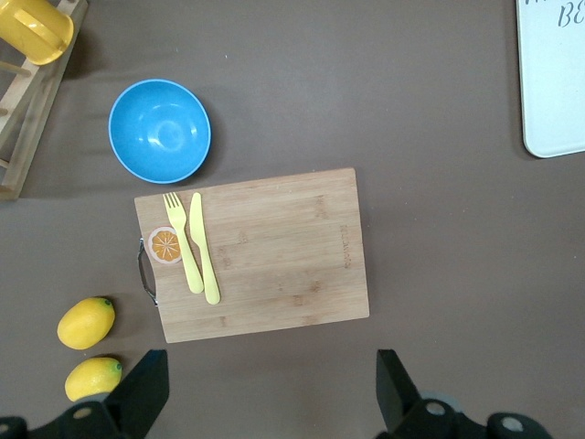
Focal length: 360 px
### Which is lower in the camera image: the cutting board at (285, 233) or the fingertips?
The fingertips

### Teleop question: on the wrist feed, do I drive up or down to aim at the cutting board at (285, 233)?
up

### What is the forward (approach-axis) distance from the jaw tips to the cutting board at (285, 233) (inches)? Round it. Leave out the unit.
15

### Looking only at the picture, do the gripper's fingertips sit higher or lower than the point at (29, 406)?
Higher

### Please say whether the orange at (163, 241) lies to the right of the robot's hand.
No

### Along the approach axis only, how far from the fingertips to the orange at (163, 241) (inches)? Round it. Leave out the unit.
14

